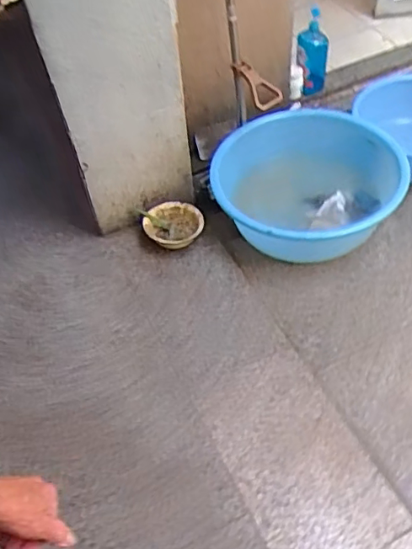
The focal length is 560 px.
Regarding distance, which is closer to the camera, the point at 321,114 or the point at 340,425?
the point at 340,425

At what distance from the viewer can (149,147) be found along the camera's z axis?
1518 millimetres

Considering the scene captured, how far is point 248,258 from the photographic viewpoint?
1614 mm

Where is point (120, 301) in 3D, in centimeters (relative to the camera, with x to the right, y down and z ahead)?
(-23.6, 7.5, 152.6)

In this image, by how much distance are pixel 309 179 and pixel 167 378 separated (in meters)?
0.760

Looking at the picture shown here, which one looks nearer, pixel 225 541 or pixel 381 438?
pixel 225 541

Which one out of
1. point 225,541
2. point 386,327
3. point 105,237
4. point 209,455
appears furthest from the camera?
point 105,237

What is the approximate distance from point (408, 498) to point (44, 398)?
0.867 m

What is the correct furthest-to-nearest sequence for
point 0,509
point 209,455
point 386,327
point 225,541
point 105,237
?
point 105,237 > point 386,327 > point 209,455 > point 225,541 > point 0,509

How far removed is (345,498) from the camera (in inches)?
45.90

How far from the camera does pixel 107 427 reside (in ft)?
4.260

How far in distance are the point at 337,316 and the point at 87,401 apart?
679 mm

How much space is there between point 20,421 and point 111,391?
0.222 metres

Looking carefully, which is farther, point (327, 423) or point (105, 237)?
point (105, 237)

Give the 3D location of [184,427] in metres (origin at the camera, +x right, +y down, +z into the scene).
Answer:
(-0.051, 0.354, 1.282)

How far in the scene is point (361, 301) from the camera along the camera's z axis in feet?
4.943

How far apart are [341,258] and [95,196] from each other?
0.716 meters

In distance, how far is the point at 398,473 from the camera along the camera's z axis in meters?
1.210

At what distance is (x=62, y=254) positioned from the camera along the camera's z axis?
1.649 metres

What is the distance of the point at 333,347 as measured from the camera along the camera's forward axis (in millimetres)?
1418

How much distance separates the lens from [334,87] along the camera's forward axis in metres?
2.112

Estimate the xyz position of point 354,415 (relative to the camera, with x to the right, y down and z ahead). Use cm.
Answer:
(34.7, 33.0, 128.8)

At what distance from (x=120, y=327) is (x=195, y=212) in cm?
42.0
